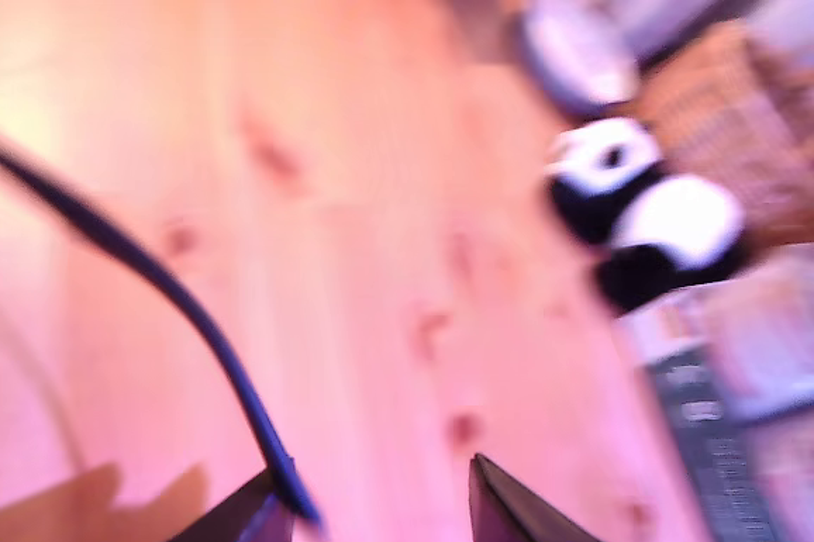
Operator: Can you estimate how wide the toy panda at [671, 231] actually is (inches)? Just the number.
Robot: 3.9
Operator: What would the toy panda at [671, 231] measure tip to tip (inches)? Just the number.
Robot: 5.7
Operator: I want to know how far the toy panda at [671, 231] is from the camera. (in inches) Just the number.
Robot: 18.9
